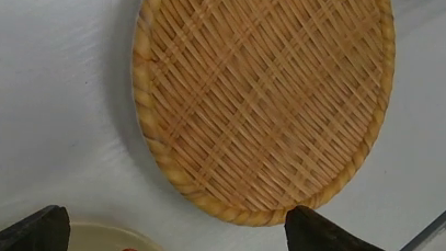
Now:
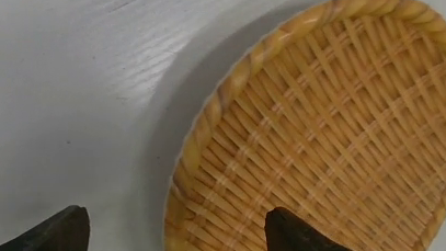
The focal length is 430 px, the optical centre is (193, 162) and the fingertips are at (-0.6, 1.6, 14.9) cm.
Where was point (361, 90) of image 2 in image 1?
out of view
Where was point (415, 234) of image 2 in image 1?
[359, 135]
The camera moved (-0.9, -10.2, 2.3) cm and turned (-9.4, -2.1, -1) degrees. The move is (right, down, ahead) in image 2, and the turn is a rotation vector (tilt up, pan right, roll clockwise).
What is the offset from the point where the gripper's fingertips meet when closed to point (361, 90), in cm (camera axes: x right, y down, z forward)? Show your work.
In image 1: out of view, so can't triangulate
Depth ~ 19.2 cm
Right of the camera = (x - centre x) * depth / focal length = (361 - 193) * 19.2 / 430 = 7.5 cm
Down from the camera = (y - centre y) * depth / focal length = (90 - 162) * 19.2 / 430 = -3.2 cm
Offset = (right, down, depth) - fingertips = (7.5, -3.2, 19.2) - (-0.6, 1.6, 14.9) = (8.1, -4.8, 4.3) cm
Between the fingers? no
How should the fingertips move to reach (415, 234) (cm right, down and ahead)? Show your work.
In image 1: (359, 135)
Lens distortion: small
With the camera's turn undone = (359, 135) rotated by (9.4, 2.1, 1) degrees = (383, 65)
Parallax in y = 65 - 234 = -169 px
Pixels from centre = 65 - 162 = -97 px
Depth = (focal length * move down - pixels from centre * move ahead) / parallax = (430 * (-10.2) - (-97) * 2.3) / (-169) = (-4386 - (-223.1)) / (-169) = -4162.9 / (-169) = 24.6 cm
Right of the camera ~ 12.8 cm
Down from the camera ~ 4.1 cm
Offset = (right, down, depth) - fingertips = (12.8, 4.1, 24.6) - (-0.6, 1.6, 14.9) = (13.4, 2.5, 9.7) cm
Between the fingers? no
